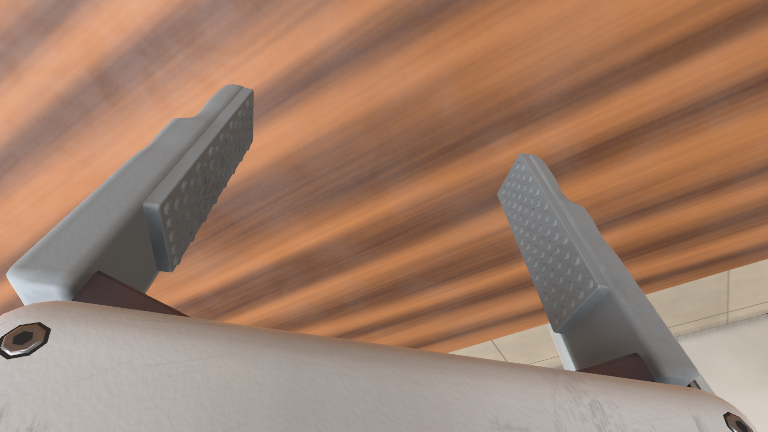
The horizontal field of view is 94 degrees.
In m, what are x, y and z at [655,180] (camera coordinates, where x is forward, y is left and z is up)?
(0.257, -0.195, 0.026)

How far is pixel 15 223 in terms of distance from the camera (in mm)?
284

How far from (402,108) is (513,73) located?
0.223 ft

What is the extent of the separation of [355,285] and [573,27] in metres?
0.252

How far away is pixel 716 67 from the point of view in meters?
0.207

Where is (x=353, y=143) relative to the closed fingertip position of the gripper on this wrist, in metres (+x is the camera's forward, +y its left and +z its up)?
(0.095, 0.022, 0.021)

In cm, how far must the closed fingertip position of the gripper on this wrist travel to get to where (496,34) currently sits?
10.8

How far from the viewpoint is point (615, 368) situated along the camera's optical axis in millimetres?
75

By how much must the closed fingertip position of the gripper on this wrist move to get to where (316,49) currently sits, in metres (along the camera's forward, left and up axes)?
(0.058, 0.039, 0.066)

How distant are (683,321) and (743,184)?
1.873 metres

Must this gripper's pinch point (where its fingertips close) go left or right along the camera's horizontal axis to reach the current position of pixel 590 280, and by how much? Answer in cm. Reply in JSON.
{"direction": "right", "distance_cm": 5.3}

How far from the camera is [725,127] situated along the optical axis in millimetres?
231

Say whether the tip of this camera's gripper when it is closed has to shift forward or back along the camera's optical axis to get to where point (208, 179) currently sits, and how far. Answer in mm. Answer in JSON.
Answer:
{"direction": "back", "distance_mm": 45}

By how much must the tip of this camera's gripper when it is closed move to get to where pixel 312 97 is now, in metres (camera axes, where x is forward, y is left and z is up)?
(0.075, 0.045, 0.045)

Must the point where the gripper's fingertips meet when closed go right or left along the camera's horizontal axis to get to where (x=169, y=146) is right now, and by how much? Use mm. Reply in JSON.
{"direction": "left", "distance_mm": 56}

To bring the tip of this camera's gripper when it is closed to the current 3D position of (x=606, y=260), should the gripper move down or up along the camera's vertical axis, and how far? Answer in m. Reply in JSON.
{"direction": "down", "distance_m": 0.040}

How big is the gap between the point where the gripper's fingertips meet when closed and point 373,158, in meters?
0.103

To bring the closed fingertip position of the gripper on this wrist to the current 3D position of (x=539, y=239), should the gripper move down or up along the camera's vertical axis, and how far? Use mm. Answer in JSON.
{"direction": "down", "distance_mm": 36}

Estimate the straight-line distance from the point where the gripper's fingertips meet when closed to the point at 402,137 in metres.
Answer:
0.096

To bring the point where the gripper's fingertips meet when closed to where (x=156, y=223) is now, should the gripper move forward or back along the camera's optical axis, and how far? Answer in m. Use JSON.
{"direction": "back", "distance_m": 0.066}
